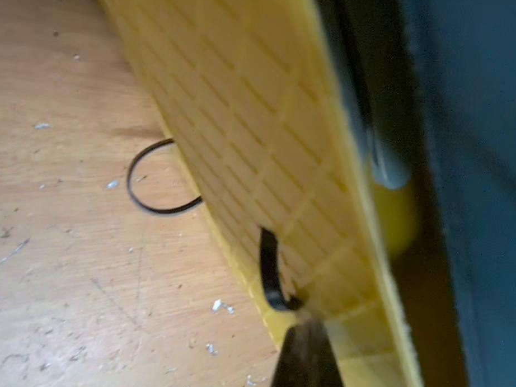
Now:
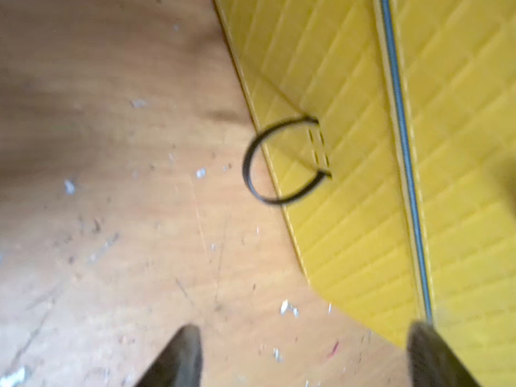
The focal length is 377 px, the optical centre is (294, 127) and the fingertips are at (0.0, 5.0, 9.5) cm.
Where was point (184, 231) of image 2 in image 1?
[99, 237]
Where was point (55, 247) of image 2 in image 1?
out of view
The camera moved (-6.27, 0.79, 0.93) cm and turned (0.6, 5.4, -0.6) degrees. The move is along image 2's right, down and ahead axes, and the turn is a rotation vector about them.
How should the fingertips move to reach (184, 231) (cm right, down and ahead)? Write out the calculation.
In image 1: (99, 237)
Lens distortion: small
Corrected for the turn = (99, 237) rotated by (-0.6, -5.4, 0.6) degrees = (50, 245)
Disparity in x = 50 - 184 = -134 px
Pixels from centre = 50 - 294 = -244 px
Depth = (focal length * move right - pixels from centre * move ahead) / disparity = (377 * (-6.27) - (-244) * 0.93) / (-134) = (-2363.79 - (-226.92)) / (-134) = -2136.87 / (-134) = 15.9 cm
Right of the camera: about -4.6 cm
Down from the camera: about 4.1 cm
Offset = (right, down, depth) - fingertips = (-4.6, 4.1, 15.9) - (0.0, 5.0, 9.5) = (-4.6, -0.9, 6.4) cm
Between the fingers? no
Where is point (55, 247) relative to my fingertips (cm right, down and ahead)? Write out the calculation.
In image 1: out of view, so can't triangulate
Depth by eye: about 12.3 cm
Right of the camera: about -7.8 cm
Down from the camera: about 3.7 cm
Offset = (right, down, depth) - fingertips = (-7.8, 3.7, 12.3) - (0.0, 5.0, 9.5) = (-7.8, -1.3, 2.8) cm
Between the fingers? no
